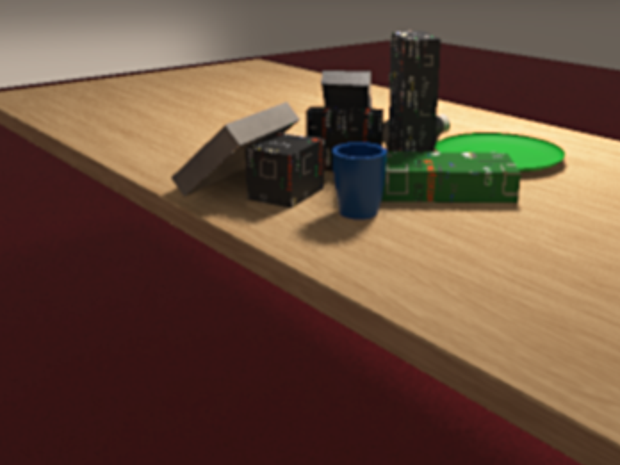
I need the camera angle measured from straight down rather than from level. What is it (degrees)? 67
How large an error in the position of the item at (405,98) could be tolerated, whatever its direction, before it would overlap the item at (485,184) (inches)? 0.5
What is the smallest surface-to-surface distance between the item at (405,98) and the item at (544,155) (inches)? 0.9
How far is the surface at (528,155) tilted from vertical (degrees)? 88
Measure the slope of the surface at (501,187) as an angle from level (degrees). 90
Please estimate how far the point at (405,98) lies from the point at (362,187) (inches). 7.0
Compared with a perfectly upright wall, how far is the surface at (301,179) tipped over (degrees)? 0
